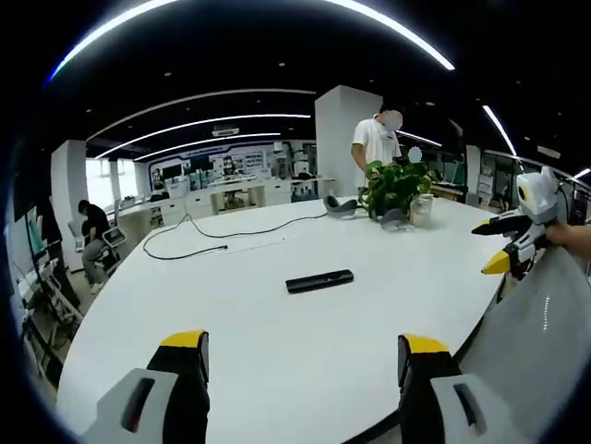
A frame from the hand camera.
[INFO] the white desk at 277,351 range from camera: 26.1 cm
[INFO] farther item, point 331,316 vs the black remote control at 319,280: the black remote control at 319,280
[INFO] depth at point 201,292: 40.0 cm
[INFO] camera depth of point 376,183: 80.4 cm
